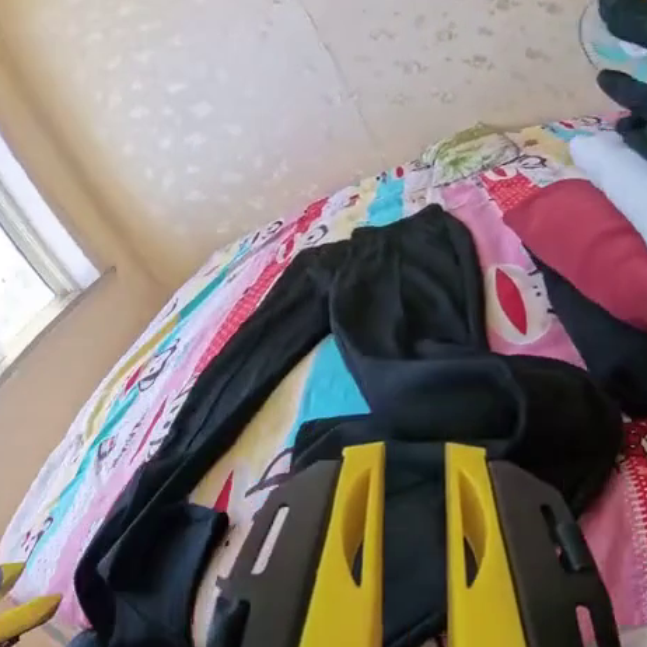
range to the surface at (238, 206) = 209 cm
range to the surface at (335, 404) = 46 cm
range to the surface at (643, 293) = 21 cm
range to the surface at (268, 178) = 199 cm
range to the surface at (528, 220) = 47 cm
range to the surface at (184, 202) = 214 cm
